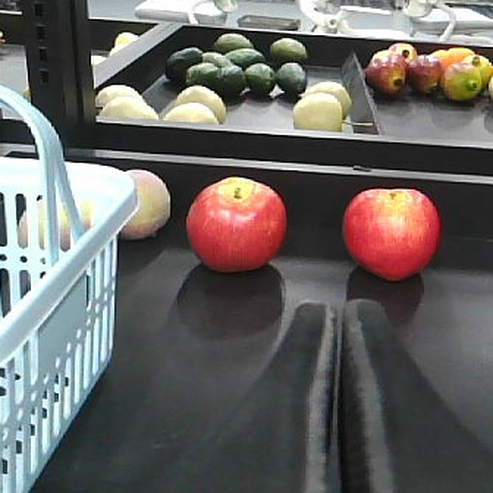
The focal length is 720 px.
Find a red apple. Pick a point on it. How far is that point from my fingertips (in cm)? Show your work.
Where the fingertips would meet: pixel (337, 356), depth: about 12.0 cm
Red apple: pixel (235, 222), depth: about 68.9 cm
Forward = object depth - fingertip depth = 68.9 - 12.0 = 56.9 cm
Right of the fingertips: about -9.7 cm
Down from the fingertips: about 1.4 cm
Straight-line distance = sqrt(forward^2 + right^2 + down^2) = sqrt(56.9^2 + (-9.7)^2 + 1.4^2) = 57.7 cm
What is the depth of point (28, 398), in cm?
41.1
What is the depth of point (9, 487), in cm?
40.8
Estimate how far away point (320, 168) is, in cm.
82.8
